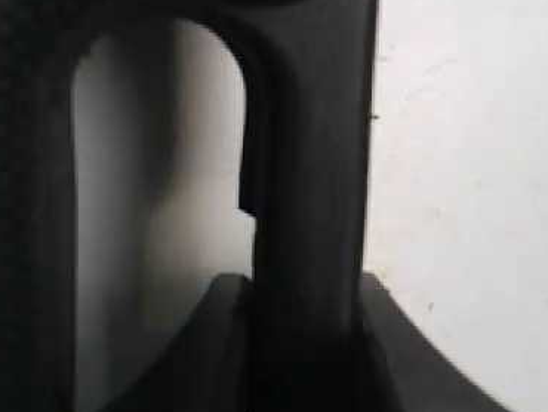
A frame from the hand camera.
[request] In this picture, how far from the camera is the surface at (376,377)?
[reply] 8.5 cm
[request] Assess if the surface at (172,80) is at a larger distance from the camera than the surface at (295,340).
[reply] Yes
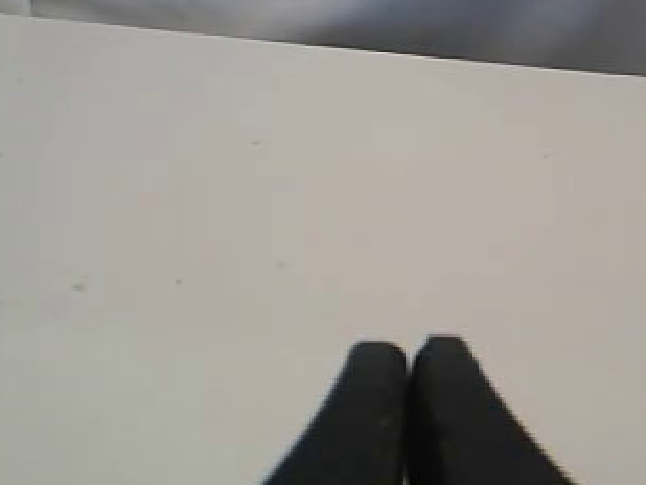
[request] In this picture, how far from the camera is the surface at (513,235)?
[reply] 50.6 cm
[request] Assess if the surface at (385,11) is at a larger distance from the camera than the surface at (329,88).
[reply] Yes
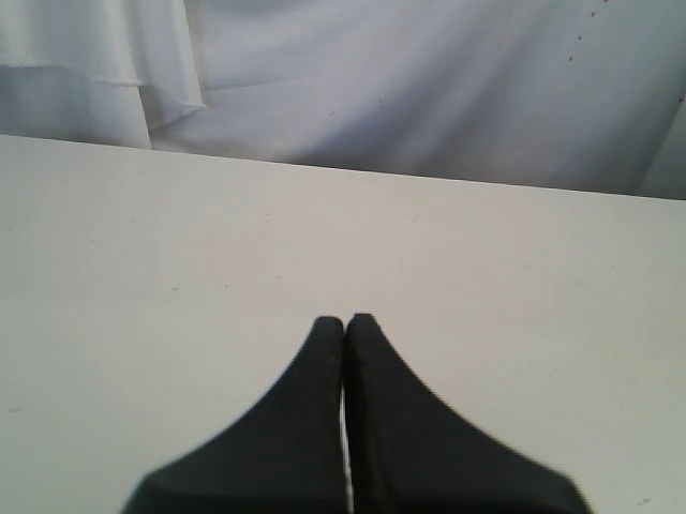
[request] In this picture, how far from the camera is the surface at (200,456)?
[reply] 6.2 cm
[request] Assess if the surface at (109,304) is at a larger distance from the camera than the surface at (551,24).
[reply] No
